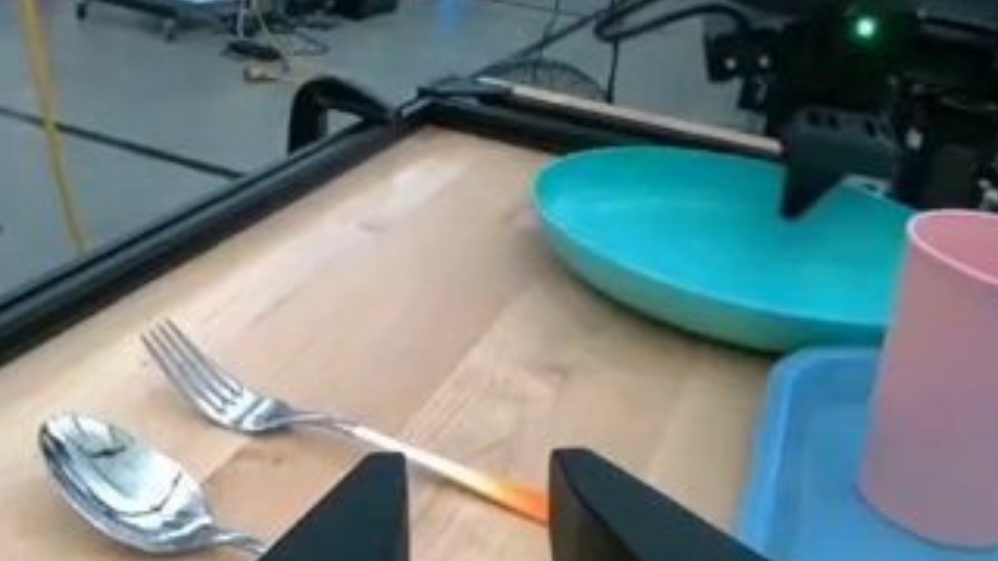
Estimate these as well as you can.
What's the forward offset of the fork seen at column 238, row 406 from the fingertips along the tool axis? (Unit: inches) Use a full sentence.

The along-axis distance from the fingertips to the fork seen at column 238, row 406 works out to 11 in.

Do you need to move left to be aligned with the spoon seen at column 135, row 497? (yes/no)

yes

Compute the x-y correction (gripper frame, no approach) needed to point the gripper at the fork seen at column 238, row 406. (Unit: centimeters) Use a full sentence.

The alignment correction needed for the fork seen at column 238, row 406 in the gripper's own frame is 7 cm left and 12 cm down.

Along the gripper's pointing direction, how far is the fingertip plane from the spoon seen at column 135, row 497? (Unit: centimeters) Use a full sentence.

The fingertips would draw level with the spoon seen at column 135, row 497 after a forward move of 19 cm.

